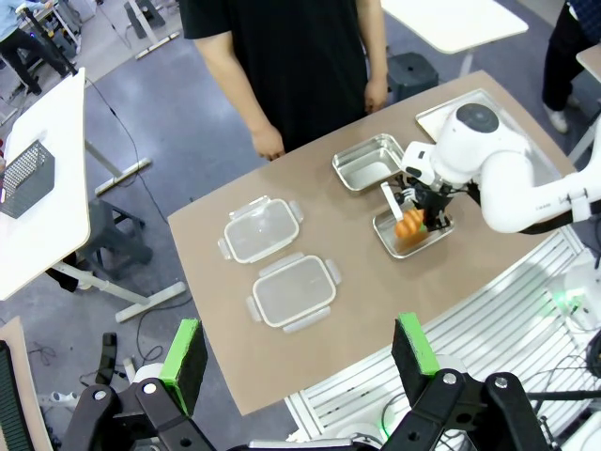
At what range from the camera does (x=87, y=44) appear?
11.122 feet

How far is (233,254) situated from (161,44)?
302.2cm

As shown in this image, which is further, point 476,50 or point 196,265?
point 476,50

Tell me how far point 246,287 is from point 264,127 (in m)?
0.431

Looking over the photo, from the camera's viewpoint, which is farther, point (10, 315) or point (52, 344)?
point (10, 315)

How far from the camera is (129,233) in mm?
2003

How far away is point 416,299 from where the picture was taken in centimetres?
76.5

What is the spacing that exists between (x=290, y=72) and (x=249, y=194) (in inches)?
13.85

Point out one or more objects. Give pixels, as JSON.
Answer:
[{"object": "bread", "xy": [410, 226]}]

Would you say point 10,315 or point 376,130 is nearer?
point 376,130

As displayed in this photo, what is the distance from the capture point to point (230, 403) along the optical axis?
1563mm

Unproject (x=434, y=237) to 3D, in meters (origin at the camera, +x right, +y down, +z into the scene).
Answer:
(0.338, 0.017, 0.815)

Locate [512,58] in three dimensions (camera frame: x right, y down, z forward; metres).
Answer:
(1.729, -1.402, 2.149)

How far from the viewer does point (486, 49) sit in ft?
7.271

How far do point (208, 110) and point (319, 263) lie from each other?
193.3cm

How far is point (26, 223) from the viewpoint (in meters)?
1.099

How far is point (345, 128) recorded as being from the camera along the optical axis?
98.8 cm

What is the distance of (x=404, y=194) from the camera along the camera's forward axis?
62.5cm
